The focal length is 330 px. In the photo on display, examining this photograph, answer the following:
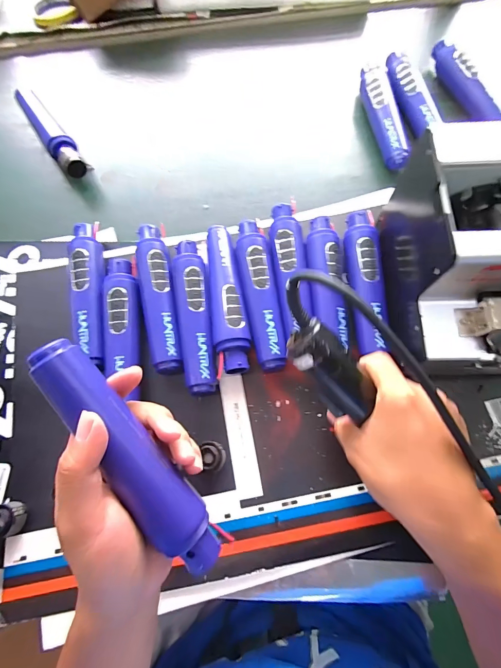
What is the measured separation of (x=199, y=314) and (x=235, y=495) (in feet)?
0.607

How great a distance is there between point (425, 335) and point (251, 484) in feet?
0.700

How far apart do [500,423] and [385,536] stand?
0.163 m

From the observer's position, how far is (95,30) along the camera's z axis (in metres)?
0.561

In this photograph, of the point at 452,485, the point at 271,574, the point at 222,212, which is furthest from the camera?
the point at 222,212

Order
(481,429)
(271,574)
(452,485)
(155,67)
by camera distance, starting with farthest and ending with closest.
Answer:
(155,67) → (481,429) → (271,574) → (452,485)

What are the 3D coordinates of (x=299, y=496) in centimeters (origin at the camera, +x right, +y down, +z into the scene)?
(4.7, 15.7, 32.2)

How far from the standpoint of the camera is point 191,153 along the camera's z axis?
485 mm

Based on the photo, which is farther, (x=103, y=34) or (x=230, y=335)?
(x=103, y=34)

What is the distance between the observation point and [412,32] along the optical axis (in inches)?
22.41

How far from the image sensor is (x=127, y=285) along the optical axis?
367 mm

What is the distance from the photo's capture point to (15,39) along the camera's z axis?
562 millimetres

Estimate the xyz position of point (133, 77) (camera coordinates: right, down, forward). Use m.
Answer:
(-0.195, -0.427, 0.555)

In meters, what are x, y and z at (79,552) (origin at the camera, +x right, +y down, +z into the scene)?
(-0.094, 0.120, 0.183)

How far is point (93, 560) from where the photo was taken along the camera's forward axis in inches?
7.28

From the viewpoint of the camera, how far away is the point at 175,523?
21.0cm

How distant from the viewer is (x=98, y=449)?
19.0 cm

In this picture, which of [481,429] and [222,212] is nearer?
[481,429]

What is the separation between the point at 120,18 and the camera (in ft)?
1.839

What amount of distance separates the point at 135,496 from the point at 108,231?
33.1 centimetres

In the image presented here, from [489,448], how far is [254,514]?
237mm

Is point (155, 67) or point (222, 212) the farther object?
point (155, 67)

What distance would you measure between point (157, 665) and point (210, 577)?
0.701 ft
